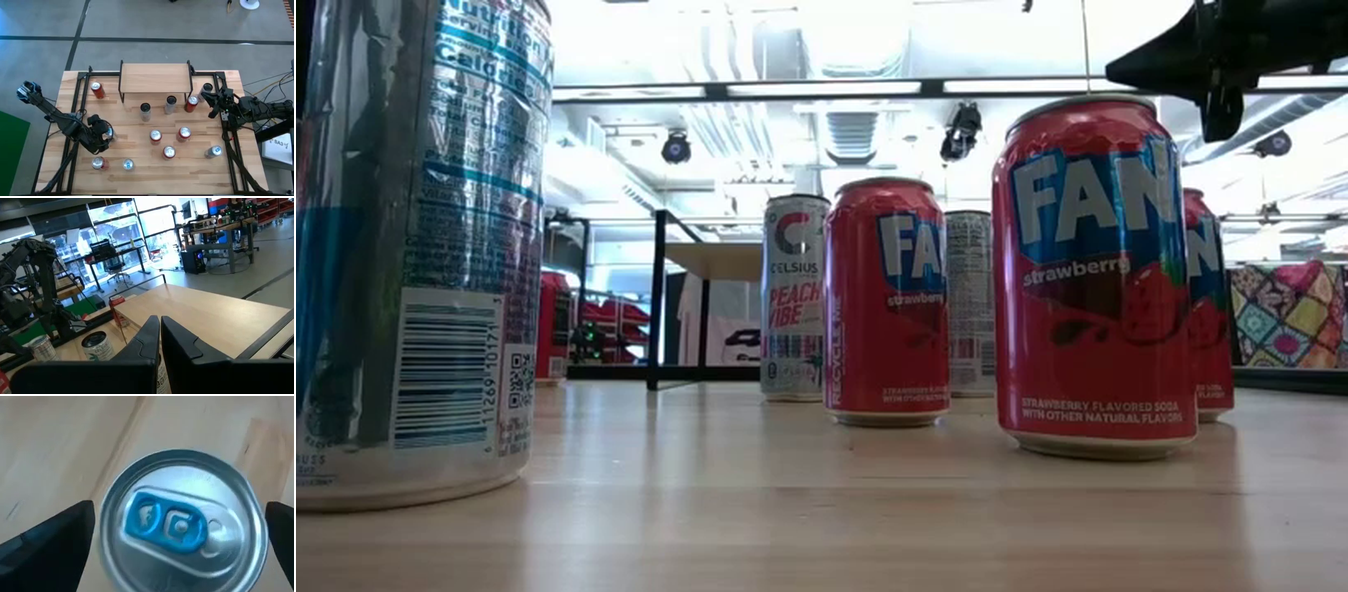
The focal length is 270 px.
I need to move sideways to line up with the can @ (178,531), and the move is 0.3 centimeters to the left.
In this image, the depth of the can @ (178,531) is roughly 8.5 centimeters.
